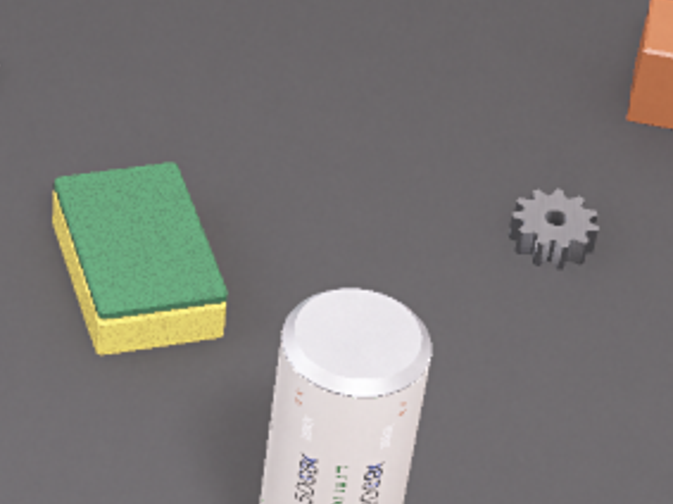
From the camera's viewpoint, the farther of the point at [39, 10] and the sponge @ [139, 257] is the point at [39, 10].
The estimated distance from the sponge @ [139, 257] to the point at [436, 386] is 0.136 m.
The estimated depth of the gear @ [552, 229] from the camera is 1.115 m.
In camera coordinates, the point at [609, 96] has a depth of 1.208 m.
